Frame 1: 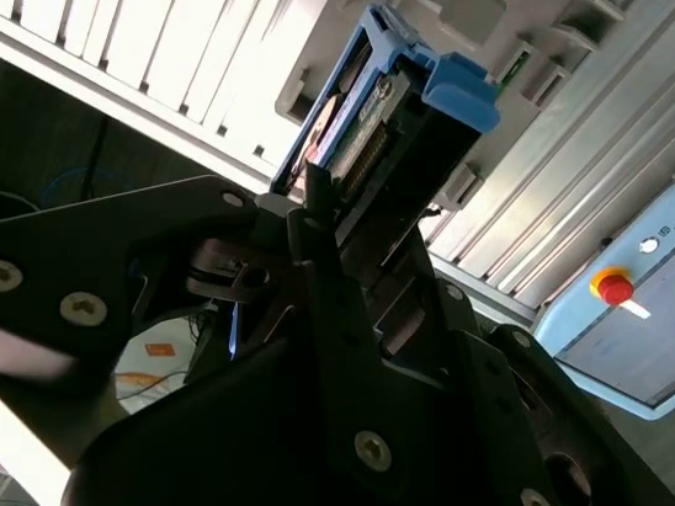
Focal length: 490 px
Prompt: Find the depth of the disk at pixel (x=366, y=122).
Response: 152 mm.

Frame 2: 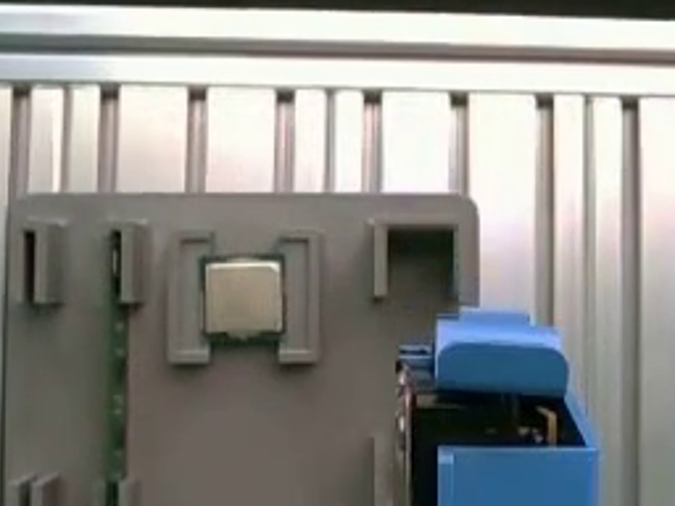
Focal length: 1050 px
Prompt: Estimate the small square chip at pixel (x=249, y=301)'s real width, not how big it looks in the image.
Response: 33 mm.

